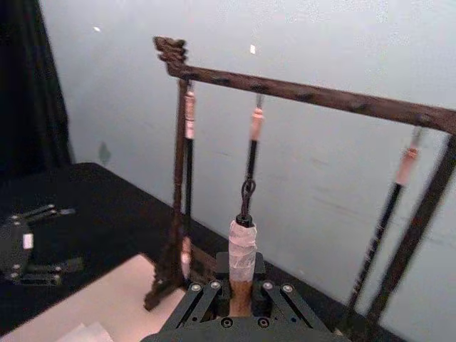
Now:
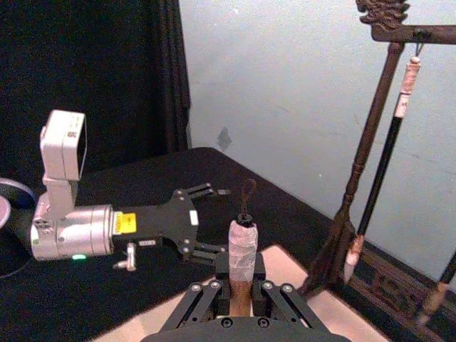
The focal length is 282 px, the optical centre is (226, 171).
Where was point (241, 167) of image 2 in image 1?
[122, 180]
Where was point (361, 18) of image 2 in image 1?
[159, 56]
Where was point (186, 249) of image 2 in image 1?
[14, 275]
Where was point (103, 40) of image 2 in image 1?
out of view
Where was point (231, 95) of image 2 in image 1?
[104, 111]
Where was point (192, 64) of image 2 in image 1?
[64, 78]
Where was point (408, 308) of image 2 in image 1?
hidden
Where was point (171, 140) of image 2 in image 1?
[49, 156]
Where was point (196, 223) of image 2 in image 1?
[30, 246]
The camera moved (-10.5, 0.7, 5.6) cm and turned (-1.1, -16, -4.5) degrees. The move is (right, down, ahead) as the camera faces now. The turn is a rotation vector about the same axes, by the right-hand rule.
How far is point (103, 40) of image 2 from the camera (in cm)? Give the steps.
In image 1: out of view, so can't triangulate
Estimated depth ≈ 71.4 cm
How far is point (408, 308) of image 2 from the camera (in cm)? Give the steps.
In image 1: hidden, so can't triangulate
Estimated depth ≈ 29.1 cm
